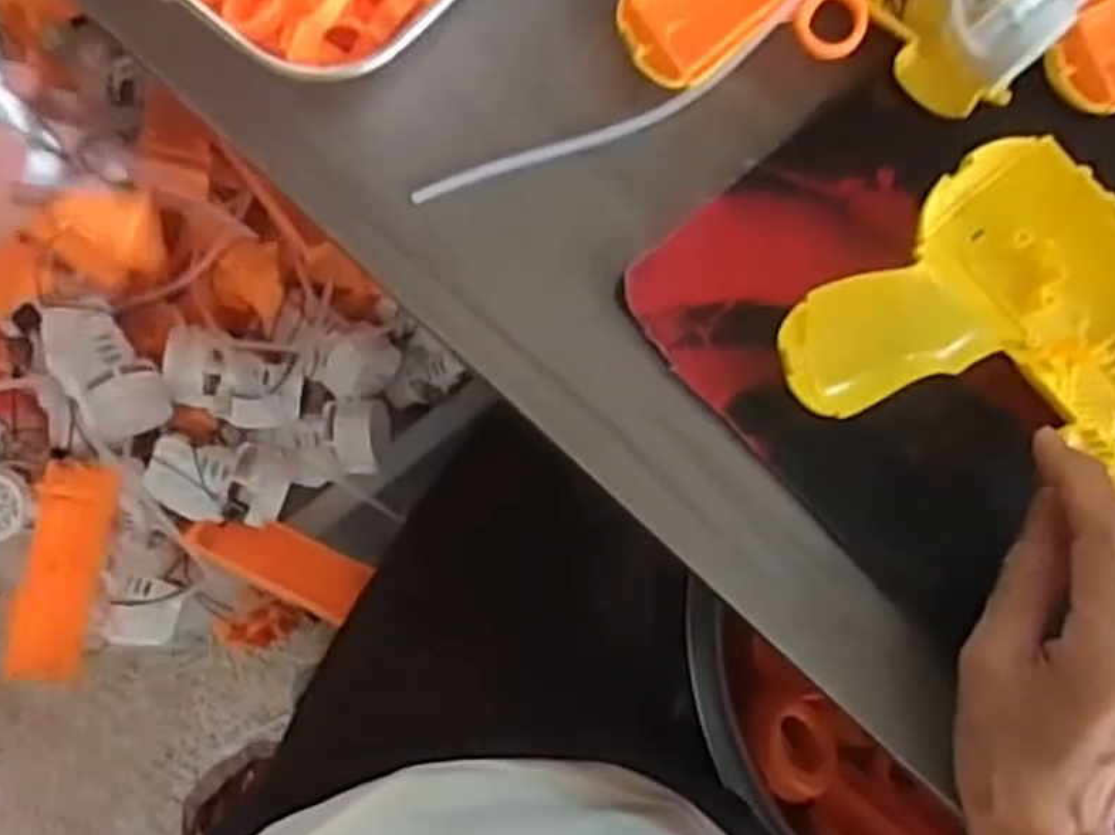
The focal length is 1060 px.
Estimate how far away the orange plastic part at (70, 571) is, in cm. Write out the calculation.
Edges: (86, 463), (36, 682)
Real span ≈ 11.2 cm
Apparent span = √((86 - 36)² + (682 - 463)²) = 225 px
Depth = focal length × real span / apparent span = 1060 × 11.2 / 225 = 52.8 cm
